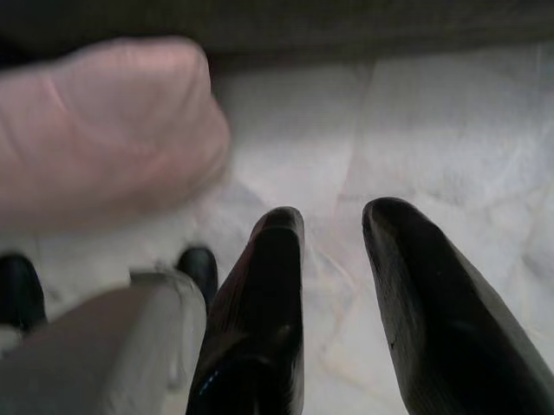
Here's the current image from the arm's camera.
1. Nearer to camera: the surface at (48, 186), or the surface at (213, 268)?
surface at (48, 186)
2. i need the depth for the surface at (188, 106)
Report lengths in centimetres.
40.5
3. What's the distance from my viewpoint to the pink pillow seen at (104, 130) (centimetres)?
34.1
4. Which is the more faraway one, the surface at (93, 187) or the surface at (193, 252)?
surface at (193, 252)
